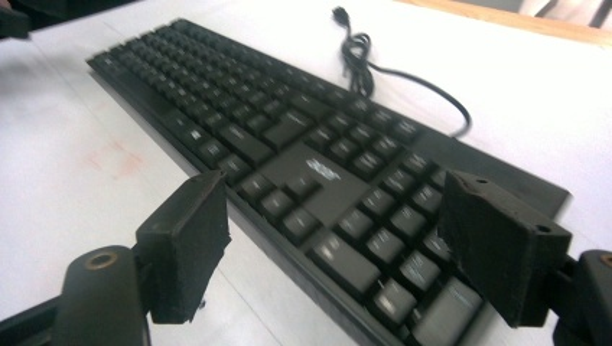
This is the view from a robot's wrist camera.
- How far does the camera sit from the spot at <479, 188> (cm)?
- 8 centimetres
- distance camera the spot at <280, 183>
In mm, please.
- 191 millimetres
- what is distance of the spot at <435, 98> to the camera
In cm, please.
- 27 centimetres
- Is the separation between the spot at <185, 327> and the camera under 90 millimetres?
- no
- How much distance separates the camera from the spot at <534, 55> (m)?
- 0.31 metres
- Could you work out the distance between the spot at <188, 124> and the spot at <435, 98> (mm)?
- 204 millimetres
